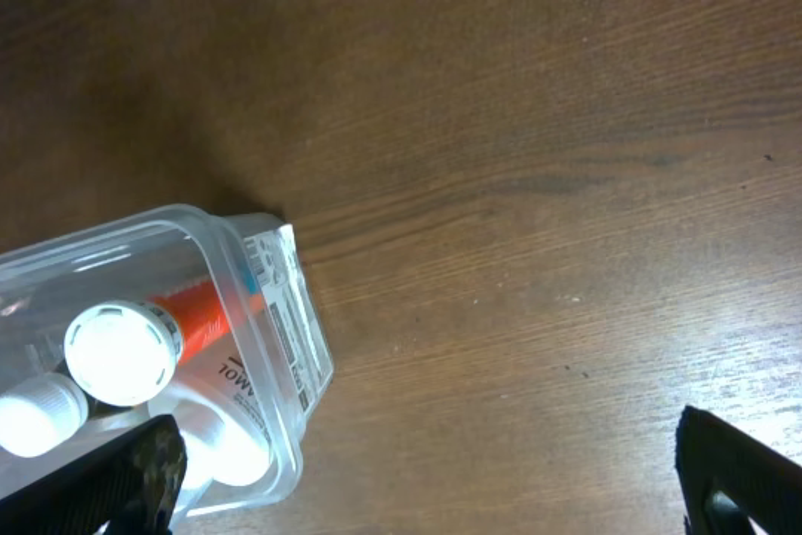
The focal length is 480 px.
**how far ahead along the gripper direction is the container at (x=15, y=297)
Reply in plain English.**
Along where the gripper points, the separation between its tips and the container at (x=15, y=297) is 206 mm.

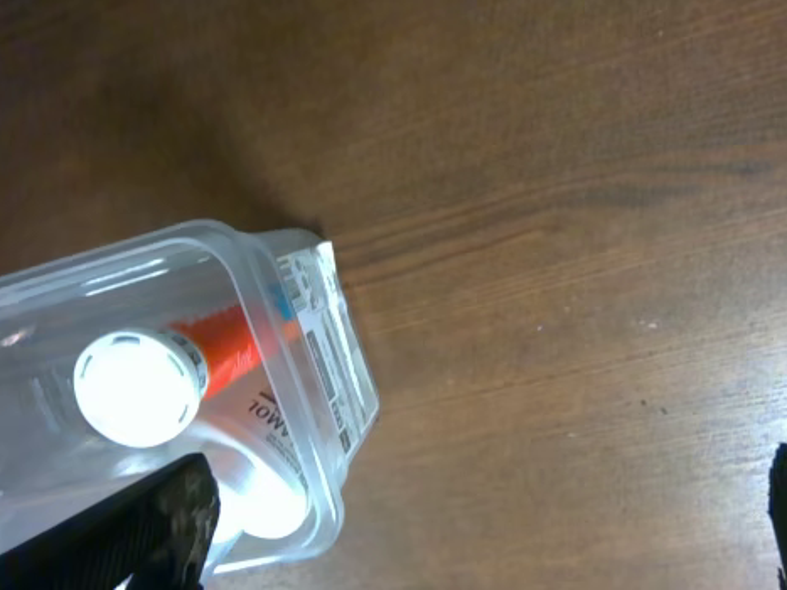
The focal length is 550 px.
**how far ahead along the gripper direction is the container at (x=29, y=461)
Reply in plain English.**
Along where the gripper points, the separation between its tips and the container at (x=29, y=461) is 188 mm.

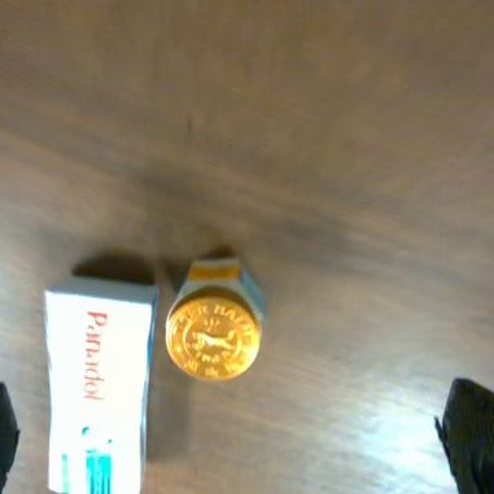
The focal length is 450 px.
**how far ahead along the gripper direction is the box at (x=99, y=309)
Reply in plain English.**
Along where the gripper points, the separation between its tips and the box at (x=99, y=309) is 102 mm.

